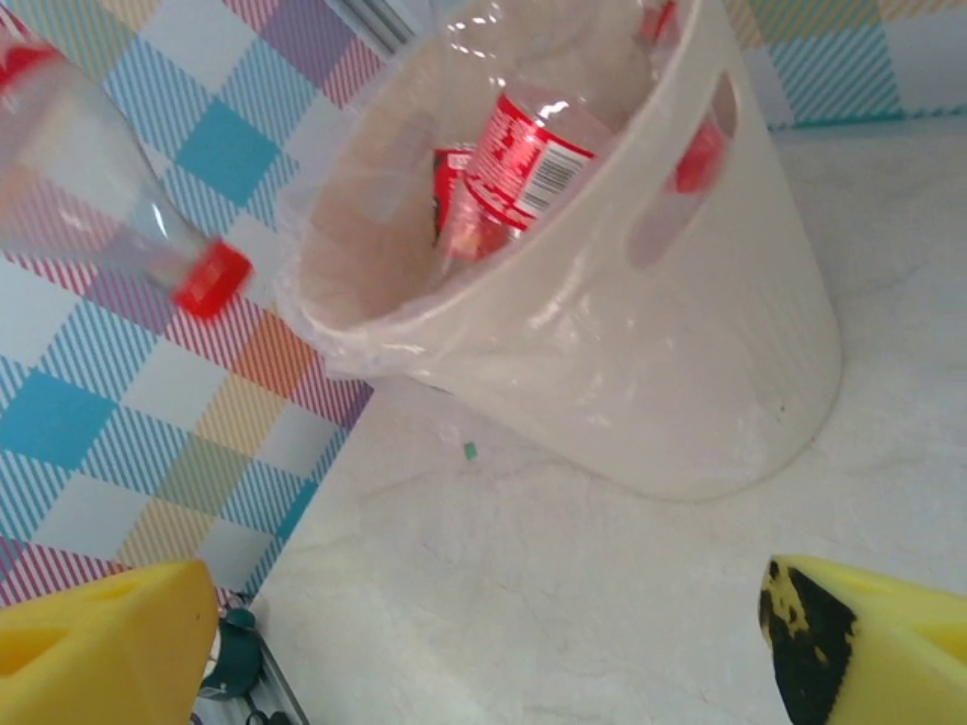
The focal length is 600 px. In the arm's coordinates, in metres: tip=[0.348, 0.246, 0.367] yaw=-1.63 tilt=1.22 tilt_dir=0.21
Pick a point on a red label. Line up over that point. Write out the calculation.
Red label: at (522, 166)
Going straight down, the gripper lands: below the image
Gap right in the image ≈ -0.018 m
Gap up in the image ≈ 0.196 m
Image right, in the arm's axes = (cos(yaw), sin(yaw)) = (cos(-1.63), sin(-1.63)) = (-0.059, -0.998)
Image up, in the arm's axes = (-sin(yaw), cos(yaw)) = (0.998, -0.059)
Move = gap right · image right + gap up · image up = -0.018 · (-0.059, -0.998) + 0.196 · (0.998, -0.059) = (0.197, 0.006) m
New position = tip + move = (0.348, 0.246) + (0.197, 0.006) = (0.545, 0.252) m
Length of the move = √(0.197² + 0.006²) = 0.197 m
Lined up already (within 0.02 m)? 0.197 ≥ 0.02, so no
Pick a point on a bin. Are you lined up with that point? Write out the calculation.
Bin: at (680, 370)
Going straight down, the gripper lands: below the image
Gap right in the image ≈ -0.004 m
Gap up in the image ≈ 0.148 m
Image right, in the arm's axes = (cos(yaw), sin(yaw)) = (cos(-1.63), sin(-1.63)) = (-0.059, -0.998)
Image up, in the arm's axes = (-sin(yaw), cos(yaw)) = (0.998, -0.059)
Move = gap right · image right + gap up · image up = -0.004 · (-0.059, -0.998) + 0.148 · (0.998, -0.059) = (0.148, -0.005) m
New position = tip + move = (0.348, 0.246) + (0.148, -0.005) = (0.496, 0.241) m
Length of the move = √(0.148² + (-0.005)²) = 0.148 m
Lined up (within 0.02 m)? 0.148 ≥ 0.02, so no
